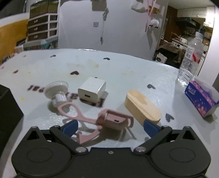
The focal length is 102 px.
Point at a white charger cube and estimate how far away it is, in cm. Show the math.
Location: (92, 88)
Opposite edges: (81, 85), (103, 93)
Apparent span = √((103 - 81)² + (93 - 85)²) = 23 px
Real span ≈ 4.9 cm
Distance = focal length · real span / apparent span = 102 · 4.9 / 23 = 21.7 cm
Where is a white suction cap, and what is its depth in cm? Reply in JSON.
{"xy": [57, 90], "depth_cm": 17.2}
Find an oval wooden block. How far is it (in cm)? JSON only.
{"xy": [142, 108], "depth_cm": 17.9}
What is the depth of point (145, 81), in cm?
30.6
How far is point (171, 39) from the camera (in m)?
2.320
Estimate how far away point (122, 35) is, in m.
0.909
